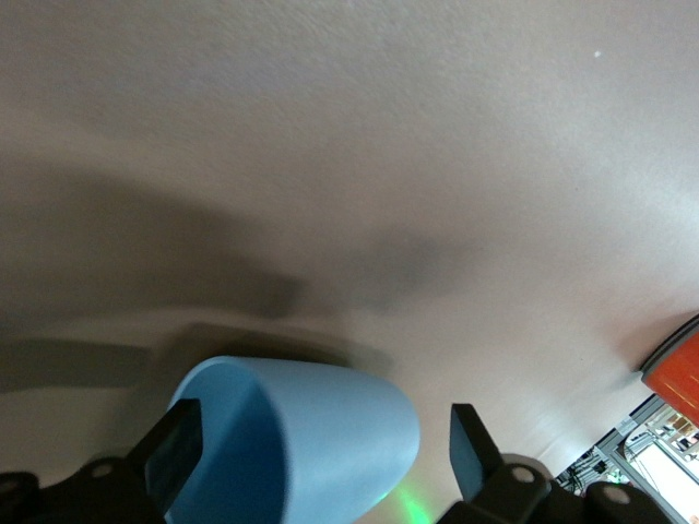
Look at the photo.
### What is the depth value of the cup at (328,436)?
The depth is 150 mm.

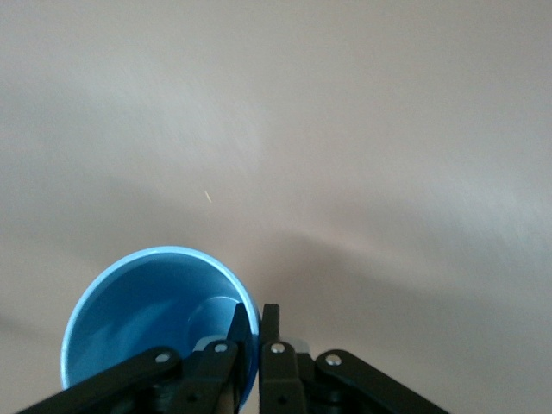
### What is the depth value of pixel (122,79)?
The depth is 289 mm.

